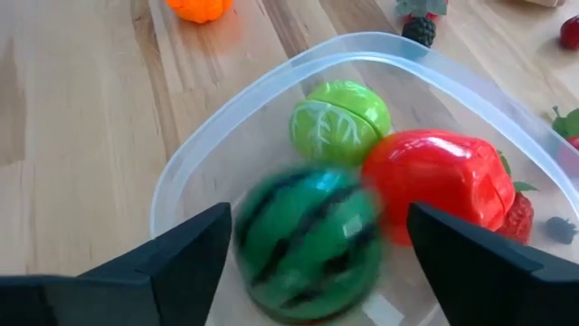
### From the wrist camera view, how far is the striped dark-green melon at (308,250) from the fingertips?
roughly 0.7 inches

